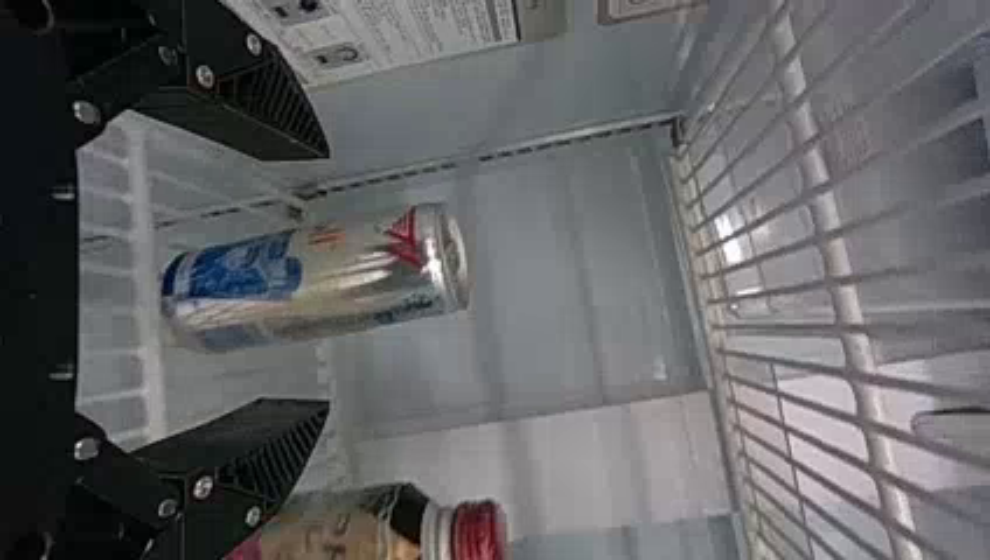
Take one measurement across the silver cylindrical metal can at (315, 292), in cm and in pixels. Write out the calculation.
Physical size ≈ 5.1 cm
Edges: (302, 226), (324, 336)
Apparent size = sqrt((324 - 302)^2 + (336 - 226)^2) = 112 px
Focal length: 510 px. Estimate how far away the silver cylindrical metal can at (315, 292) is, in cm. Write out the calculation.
Depth = focal length * physical size / apparent size = 510 * 5.1 / 112 = 23.2 cm
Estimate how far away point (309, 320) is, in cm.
22.5
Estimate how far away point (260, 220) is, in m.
0.332
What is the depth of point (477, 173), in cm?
38.8
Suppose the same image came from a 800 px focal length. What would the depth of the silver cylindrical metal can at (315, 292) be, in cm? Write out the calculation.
Depth = focal length * physical size / apparent size = 800 * 5.1 / 112 = 36.4 cm
